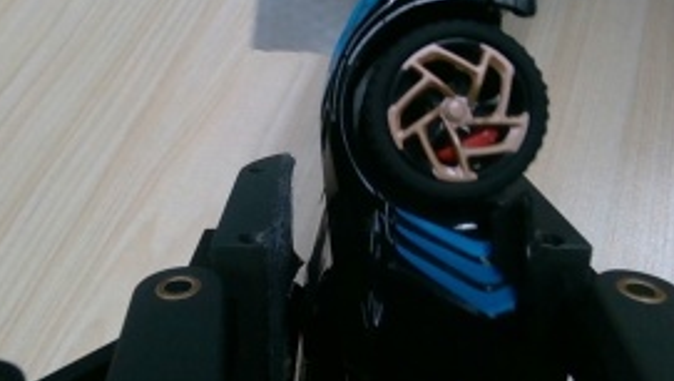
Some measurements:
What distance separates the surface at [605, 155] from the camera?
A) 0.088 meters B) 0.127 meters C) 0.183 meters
C
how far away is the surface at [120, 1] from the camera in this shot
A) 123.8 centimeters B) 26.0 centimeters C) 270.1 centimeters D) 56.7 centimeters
B
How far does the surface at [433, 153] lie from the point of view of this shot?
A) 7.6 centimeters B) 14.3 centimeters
A
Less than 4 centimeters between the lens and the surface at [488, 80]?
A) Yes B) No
B
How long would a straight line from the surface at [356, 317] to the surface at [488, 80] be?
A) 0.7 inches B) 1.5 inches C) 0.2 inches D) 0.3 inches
B
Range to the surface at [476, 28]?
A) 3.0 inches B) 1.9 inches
A
